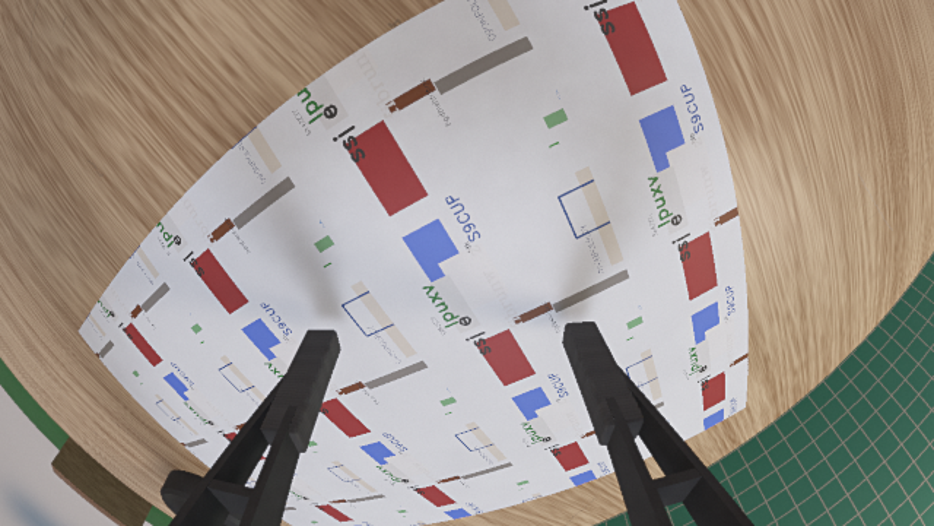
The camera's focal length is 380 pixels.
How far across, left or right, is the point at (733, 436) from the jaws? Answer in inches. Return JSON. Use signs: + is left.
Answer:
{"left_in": -6.2}
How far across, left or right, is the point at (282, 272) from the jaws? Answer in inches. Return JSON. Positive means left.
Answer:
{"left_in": 2.1}
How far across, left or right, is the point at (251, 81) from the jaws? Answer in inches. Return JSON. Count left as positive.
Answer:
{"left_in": 2.1}
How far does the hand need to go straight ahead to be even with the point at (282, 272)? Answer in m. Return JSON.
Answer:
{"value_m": 0.010}
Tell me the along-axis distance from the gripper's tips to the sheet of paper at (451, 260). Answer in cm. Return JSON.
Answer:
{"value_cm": 0.9}
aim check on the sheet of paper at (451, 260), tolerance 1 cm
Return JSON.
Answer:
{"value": false}
